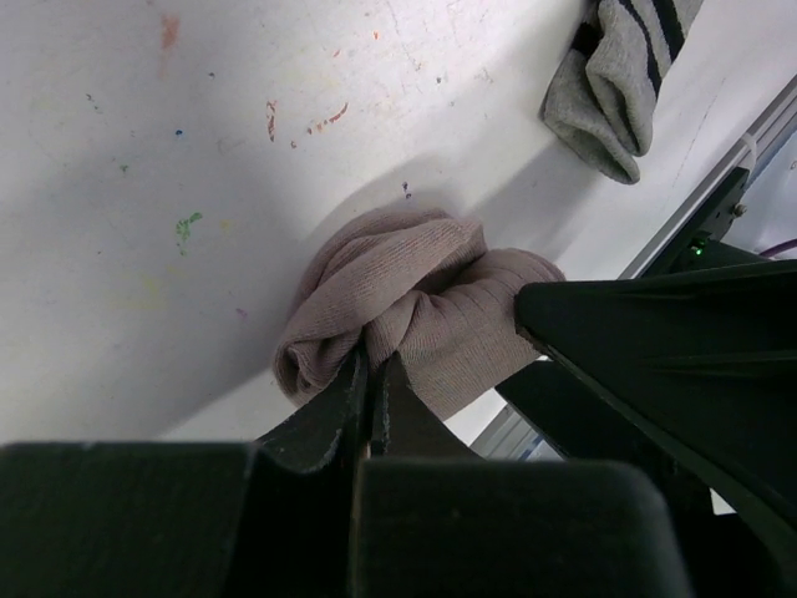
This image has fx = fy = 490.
Operator: Reading the image from its top edge downward, does the taupe sock near (411, 283) come after the grey sock near (604, 87)?
Robot: yes
Operator: Shifting the grey sock near (604, 87) which way, right or left in the camera view, would widen the horizontal gap between it and the taupe sock near (411, 283)?
Robot: right
Operator: Suppose the taupe sock near (411, 283) is pushed on its right side, camera view. Does it slide toward the grey sock near (604, 87)?
Robot: no
Operator: Treating the picture as a map oriented with north at the top, which is further south: the taupe sock near (411, 283) or the grey sock near (604, 87)?
Robot: the taupe sock
